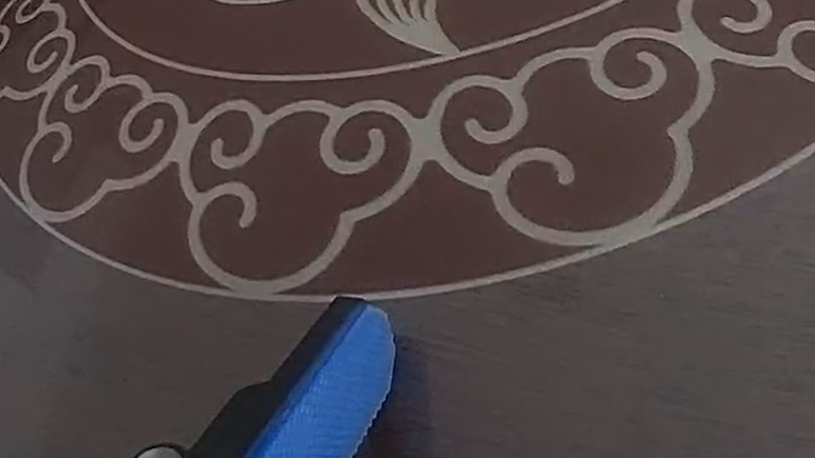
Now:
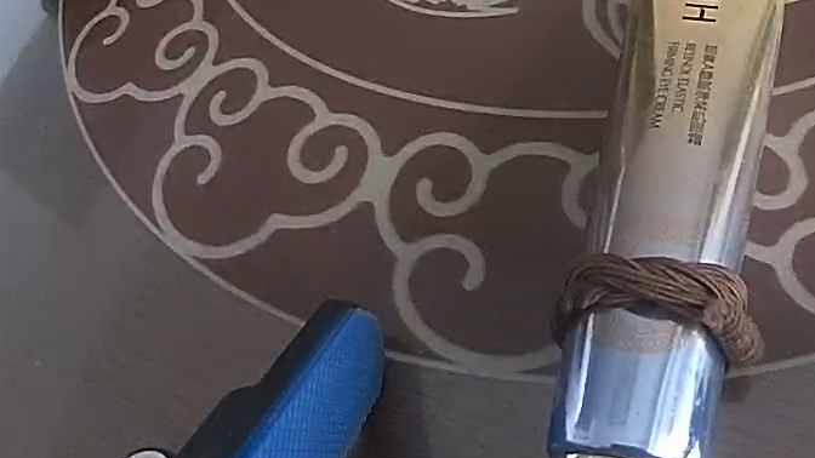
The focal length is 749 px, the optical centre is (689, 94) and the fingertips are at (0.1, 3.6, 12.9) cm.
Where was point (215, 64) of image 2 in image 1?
[71, 64]
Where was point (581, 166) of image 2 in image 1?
[337, 118]
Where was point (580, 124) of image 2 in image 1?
[341, 82]
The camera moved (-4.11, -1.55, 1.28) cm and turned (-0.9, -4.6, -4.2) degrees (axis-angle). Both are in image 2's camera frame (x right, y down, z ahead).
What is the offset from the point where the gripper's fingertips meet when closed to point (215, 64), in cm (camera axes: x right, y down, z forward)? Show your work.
Same point in image 1: (71, 64)
Lens distortion: too large to triangulate
Estimated depth: about 14.9 cm
Right of the camera: about -11.0 cm
Down from the camera: about -0.7 cm
Offset = (right, down, depth) - fingertips = (-11.0, -0.7, 14.9) - (0.1, 3.6, 12.9) = (-11.1, -4.3, 2.0) cm
Would the fingertips close on that exact spot? no
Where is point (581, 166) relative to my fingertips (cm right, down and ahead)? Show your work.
Same point in image 1: (337, 118)
Lens distortion: too large to triangulate
Estimated depth: about 13.5 cm
Right of the camera = (x - centre x) * depth / focal length = (581 - 689) * 13.5 / 749 = -1.9 cm
Down from the camera = (y - centre y) * depth / focal length = (166 - 94) * 13.5 / 749 = 1.3 cm
Offset = (right, down, depth) - fingertips = (-1.9, 1.3, 13.5) - (0.1, 3.6, 12.9) = (-2.0, -2.3, 0.6) cm
Would the fingertips close on that exact spot? no
